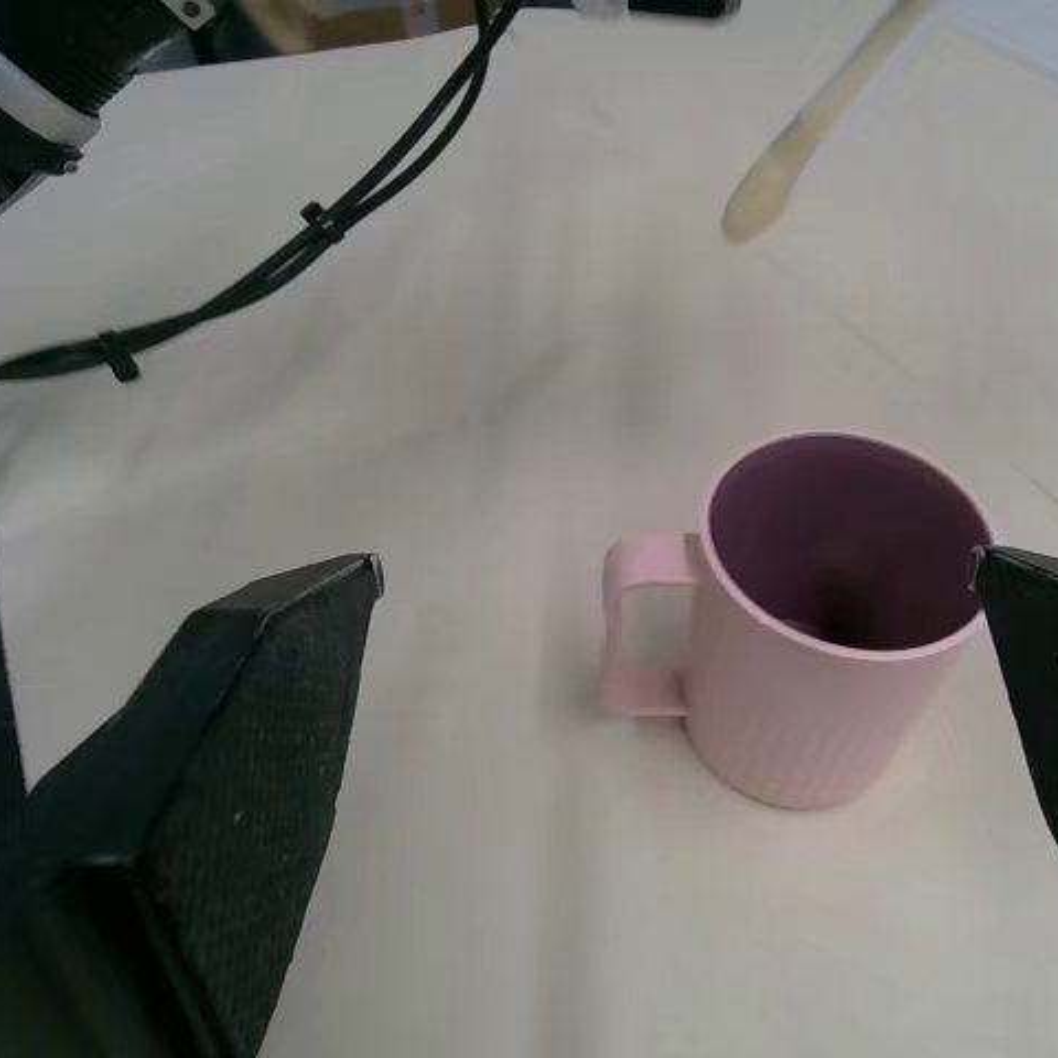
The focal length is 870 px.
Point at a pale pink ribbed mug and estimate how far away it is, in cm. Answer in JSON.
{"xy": [776, 710], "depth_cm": 23.3}
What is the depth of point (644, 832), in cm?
27.6
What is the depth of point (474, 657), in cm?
31.7
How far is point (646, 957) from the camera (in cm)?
25.2
